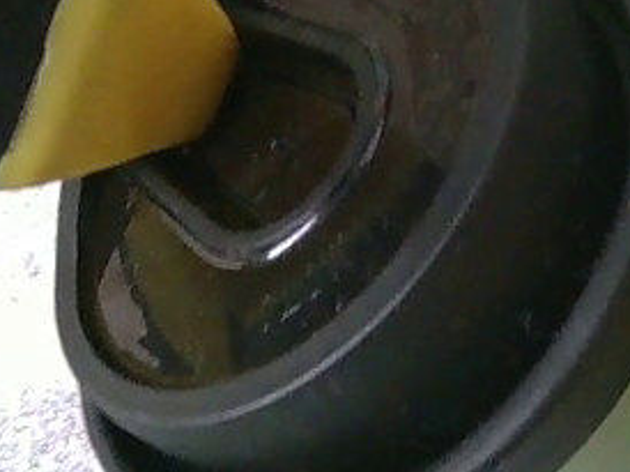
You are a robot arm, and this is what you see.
Euclidean the surface at (x=63, y=259)–the surface at (x=70, y=335) - 13 millimetres
Euclidean the surface at (x=628, y=49)–the surface at (x=104, y=33) - 55 millimetres
Euclidean the surface at (x=534, y=240)–the surface at (x=60, y=406) - 274 millimetres
the surface at (x=70, y=335) depth from viewpoint - 109 millimetres
the surface at (x=104, y=33) distance to camera - 96 millimetres
the surface at (x=435, y=56) depth (from camera) - 97 millimetres
the surface at (x=63, y=259) to the surface at (x=628, y=49) depth separation - 29 millimetres
the surface at (x=60, y=406) depth value - 325 millimetres
